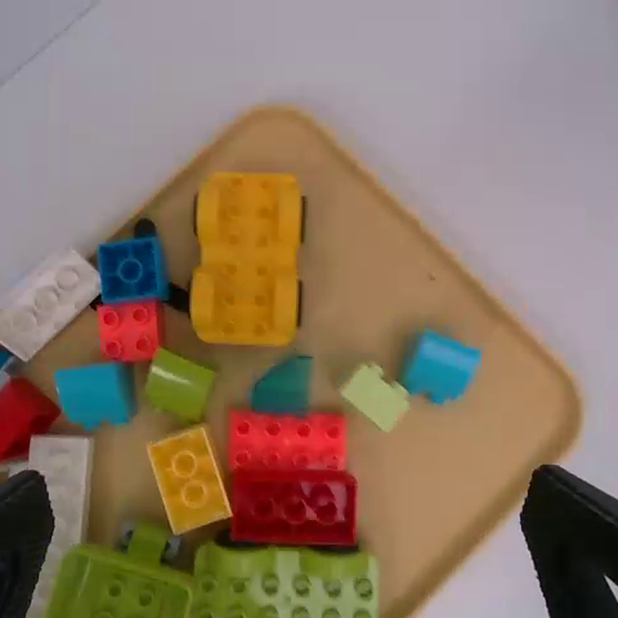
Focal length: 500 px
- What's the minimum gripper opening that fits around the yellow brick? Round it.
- That'd be about 3 centimetres.
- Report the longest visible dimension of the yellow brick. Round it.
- Roughly 5 centimetres at its longest.
